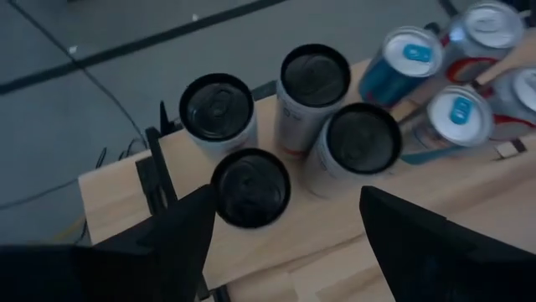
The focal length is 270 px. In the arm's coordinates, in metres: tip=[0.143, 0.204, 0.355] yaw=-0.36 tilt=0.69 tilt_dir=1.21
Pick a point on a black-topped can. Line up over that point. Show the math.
Black-topped can: at (216, 106)
Spot straight below the gripper: (279, 233)
Error right in the image ≈ -0.048 m
Error up in the image ≈ 0.080 m
Image right, in the arm's axes = (cos(yaw), sin(yaw)) = (cos(-0.36), sin(-0.36)) = (0.936, -0.352)
Image up, in the arm's axes = (-sin(yaw), cos(yaw)) = (0.352, 0.936)
Move = error right × image right + error up × image up = -0.048 × (0.936, -0.352) + 0.080 × (0.352, 0.936) = (-0.017, 0.092) m
New position = tip + move = (0.143, 0.204) + (-0.017, 0.092) = (0.126, 0.296) m
Length of the move = √((-0.017)² + 0.092²) = 0.094 m
Lined up before moving (within 0.02 m)? 0.094 ≥ 0.02, so no
